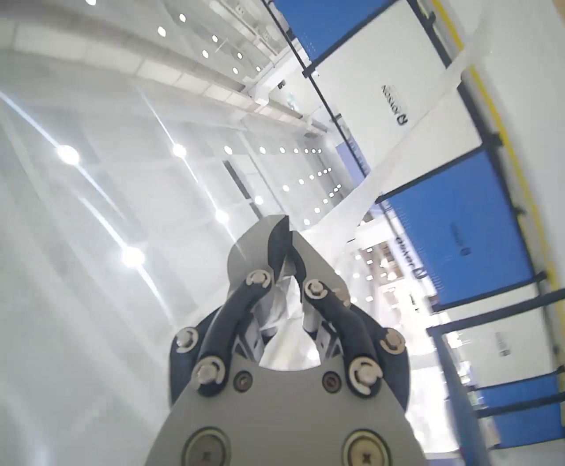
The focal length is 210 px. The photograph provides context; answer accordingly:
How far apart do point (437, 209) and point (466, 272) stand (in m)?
0.786

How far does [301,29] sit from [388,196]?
5.913 feet

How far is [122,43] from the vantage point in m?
3.962

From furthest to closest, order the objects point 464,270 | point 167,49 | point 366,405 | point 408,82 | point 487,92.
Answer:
point 167,49 > point 464,270 > point 408,82 > point 487,92 > point 366,405

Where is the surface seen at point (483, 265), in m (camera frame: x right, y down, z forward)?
(2.015, 0.344, 2.090)

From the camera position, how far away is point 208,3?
15.759 feet

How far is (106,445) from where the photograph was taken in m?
1.914

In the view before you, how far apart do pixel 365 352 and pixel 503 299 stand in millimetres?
3187

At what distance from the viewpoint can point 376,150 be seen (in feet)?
6.709

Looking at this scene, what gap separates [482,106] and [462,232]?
1147 millimetres

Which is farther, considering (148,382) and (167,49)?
(167,49)

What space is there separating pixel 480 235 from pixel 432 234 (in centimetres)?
43.3

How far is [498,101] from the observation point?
1.426 meters

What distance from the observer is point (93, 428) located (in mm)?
1916

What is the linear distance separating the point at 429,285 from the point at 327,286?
285.0cm

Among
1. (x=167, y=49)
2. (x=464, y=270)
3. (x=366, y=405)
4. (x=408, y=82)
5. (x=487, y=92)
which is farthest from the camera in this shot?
(x=167, y=49)

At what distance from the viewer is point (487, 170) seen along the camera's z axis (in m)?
1.801

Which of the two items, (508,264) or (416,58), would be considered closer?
(416,58)

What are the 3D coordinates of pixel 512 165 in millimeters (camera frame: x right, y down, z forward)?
(1932, -586, 1669)

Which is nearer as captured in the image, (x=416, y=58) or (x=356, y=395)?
(x=356, y=395)

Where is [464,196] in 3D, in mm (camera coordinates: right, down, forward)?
(1661, -349, 1935)

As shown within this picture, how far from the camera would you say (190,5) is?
4810 mm

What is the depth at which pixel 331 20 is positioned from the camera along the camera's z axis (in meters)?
1.771
